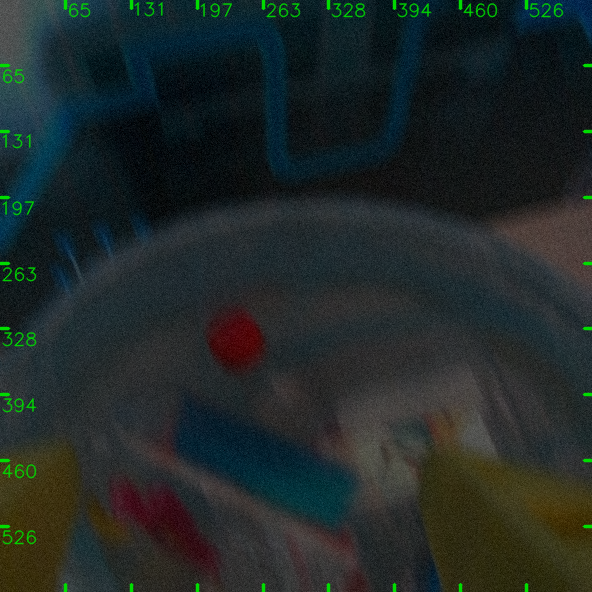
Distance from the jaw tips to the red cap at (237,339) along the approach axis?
15.6 cm.
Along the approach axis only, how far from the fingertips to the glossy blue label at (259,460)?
7.0 cm.
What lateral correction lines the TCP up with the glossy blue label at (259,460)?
Right by 0.5 cm.
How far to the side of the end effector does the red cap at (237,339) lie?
Left by 0.6 cm.
